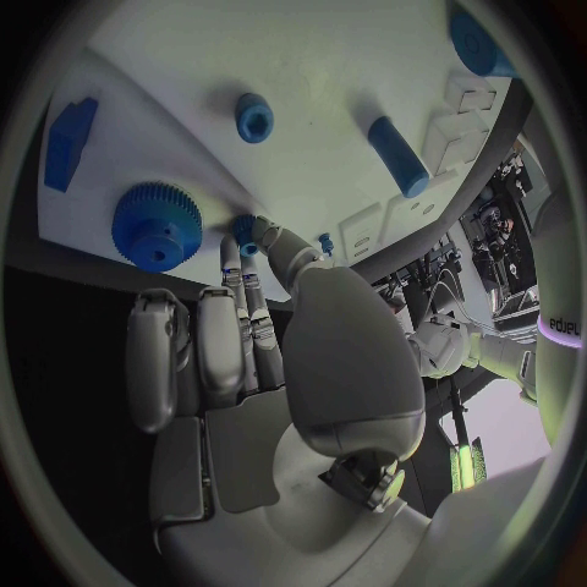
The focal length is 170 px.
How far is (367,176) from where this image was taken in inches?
4.66

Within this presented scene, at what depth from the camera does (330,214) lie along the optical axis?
0.499 ft

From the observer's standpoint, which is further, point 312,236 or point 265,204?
point 312,236

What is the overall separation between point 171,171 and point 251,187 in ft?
0.15

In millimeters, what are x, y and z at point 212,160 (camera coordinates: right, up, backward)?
(-41, 56, -71)

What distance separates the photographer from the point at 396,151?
0.199 feet

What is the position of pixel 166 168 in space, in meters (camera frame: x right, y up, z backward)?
(-0.063, 0.052, -0.062)

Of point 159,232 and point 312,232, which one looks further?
point 312,232

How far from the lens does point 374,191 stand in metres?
0.14

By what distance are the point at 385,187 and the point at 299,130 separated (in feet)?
0.40

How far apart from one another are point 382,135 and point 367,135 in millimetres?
10

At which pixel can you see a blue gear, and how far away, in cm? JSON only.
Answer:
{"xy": [158, 225], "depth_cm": 7.2}

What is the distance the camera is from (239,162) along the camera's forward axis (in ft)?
0.23

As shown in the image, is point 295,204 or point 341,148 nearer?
point 341,148

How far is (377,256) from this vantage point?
33.3cm

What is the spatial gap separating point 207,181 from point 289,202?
0.06m

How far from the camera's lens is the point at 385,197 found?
0.15 meters

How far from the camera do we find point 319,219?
6.03 inches
